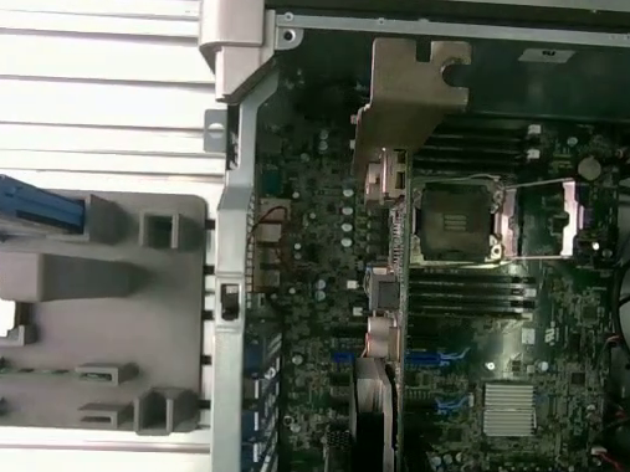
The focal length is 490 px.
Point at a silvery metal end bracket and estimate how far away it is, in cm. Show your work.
Location: (236, 25)
Endpoints: (200, 49), (273, 49)
Size in pixels = 273 - 200 = 73 px
True size ~ 4.1 cm
Depth = focal length * true size / size in pixels = 490 * 4.1 / 73 = 27.5 cm
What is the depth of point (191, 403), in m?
0.424
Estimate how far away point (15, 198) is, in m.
0.303
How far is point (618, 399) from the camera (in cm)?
42.5
